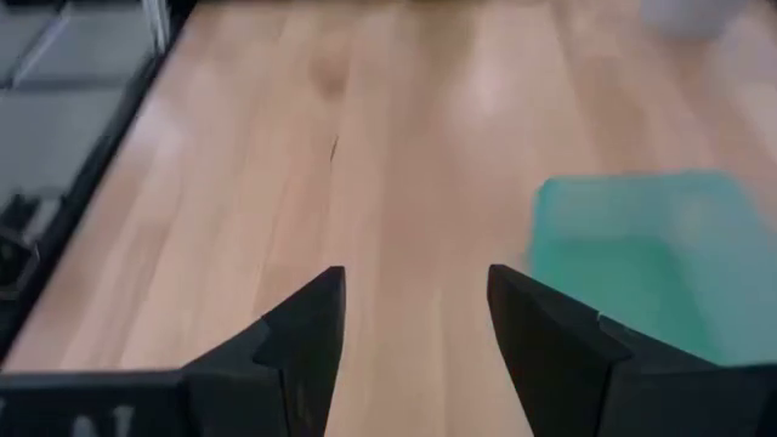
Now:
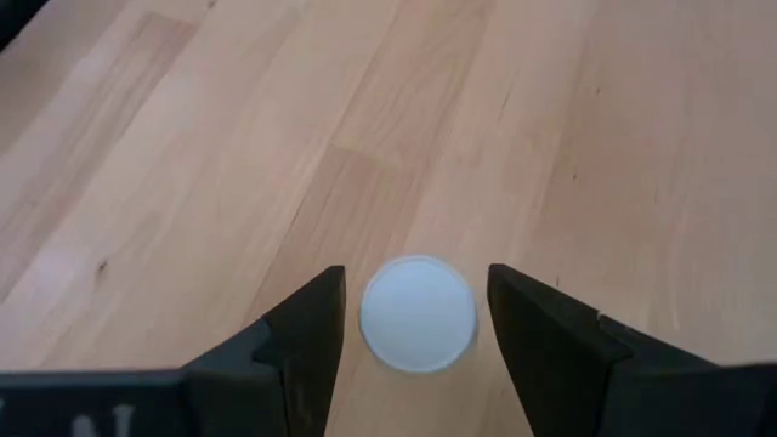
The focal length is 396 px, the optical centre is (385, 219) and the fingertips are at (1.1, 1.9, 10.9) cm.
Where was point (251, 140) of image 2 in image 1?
[221, 277]
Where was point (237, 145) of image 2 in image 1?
[213, 283]
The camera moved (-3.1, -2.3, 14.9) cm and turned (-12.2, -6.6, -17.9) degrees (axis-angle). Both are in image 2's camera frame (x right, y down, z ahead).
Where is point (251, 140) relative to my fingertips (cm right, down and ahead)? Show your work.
Same point in image 1: (221, 277)
Lens distortion: small, but the parallax is too slight for a reliable depth
Depth ≈ 17.4 cm
Right of the camera = (x - centre x) * depth / focal length = (251 - 385) * 17.4 / 396 = -5.9 cm
Down from the camera = (y - centre y) * depth / focal length = (140 - 219) * 17.4 / 396 = -3.5 cm
From the fingertips = (right, down, depth) - fingertips = (-5.9, -3.5, 17.4) - (1.1, 1.9, 10.9) = (-7.0, -5.4, 6.5) cm
Between the fingers? no
